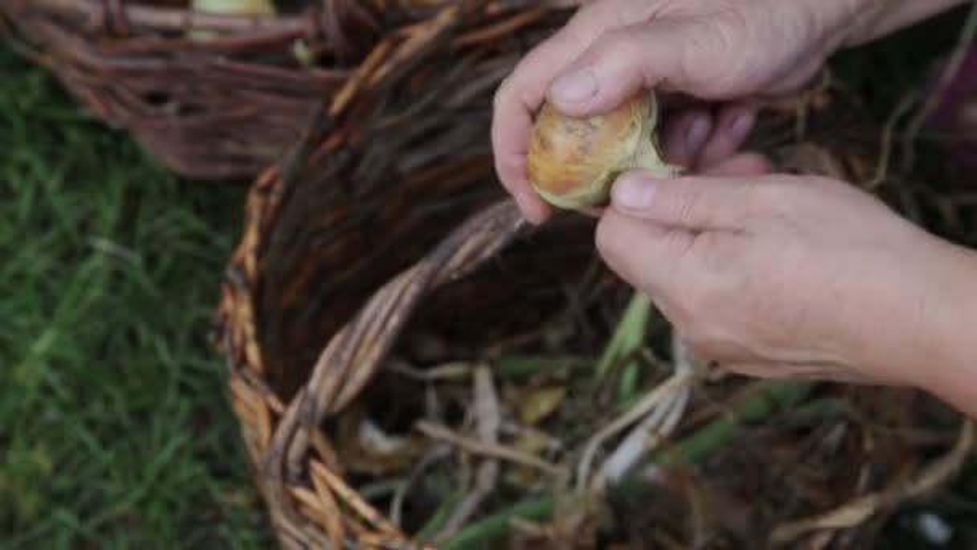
1. Checking: how far is the spot at (341, 246) from the dried plant stem at (487, 465) in m? Digits only.
0.141
2. Which is closer to the camera if you compare the spot at (359, 333) and the spot at (341, 246)?
spot at (359, 333)
3. What distance separates the dried plant stem at (487, 465) from the camera in m? Digits only.
1.072
4. Any idea how far the spot at (714, 449) is from the spot at (359, 333) in m? Digits only.
0.219
5. From the camera, how far is the spot at (714, 449) in m? Digits only.
1.026
6. please estimate depth for the spot at (196, 399)
Give it in m. Digits only.
1.202
